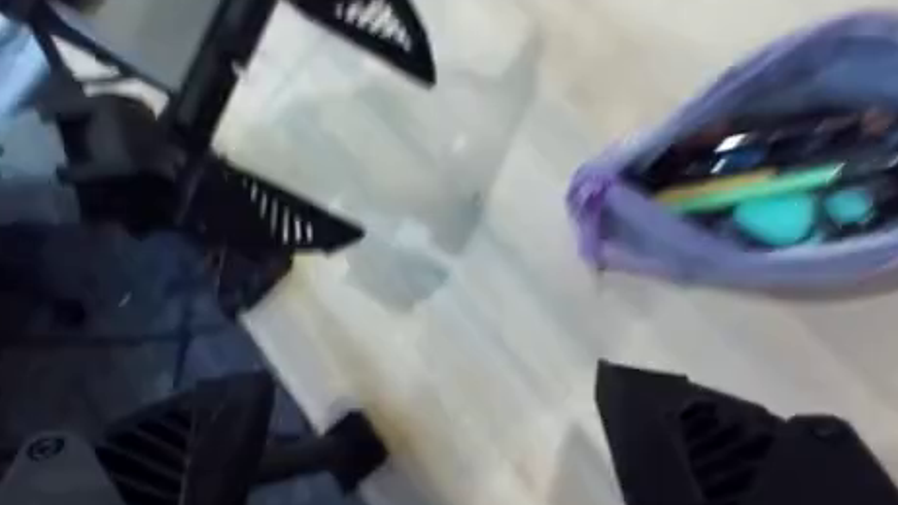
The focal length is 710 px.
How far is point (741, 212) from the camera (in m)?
0.417
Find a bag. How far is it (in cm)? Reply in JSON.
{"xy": [873, 59], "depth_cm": 36.3}
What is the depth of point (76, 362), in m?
1.866
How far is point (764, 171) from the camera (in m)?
0.416
